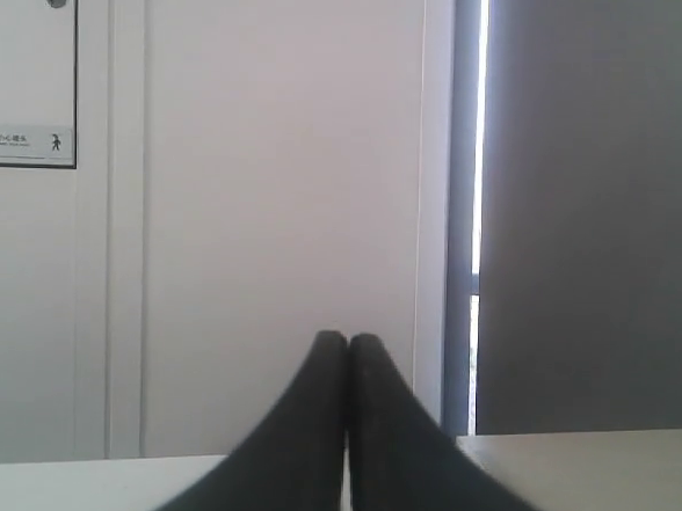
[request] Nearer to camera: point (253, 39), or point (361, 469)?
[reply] point (361, 469)
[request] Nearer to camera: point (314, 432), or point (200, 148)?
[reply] point (314, 432)
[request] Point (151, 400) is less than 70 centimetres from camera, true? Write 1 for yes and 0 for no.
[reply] 0
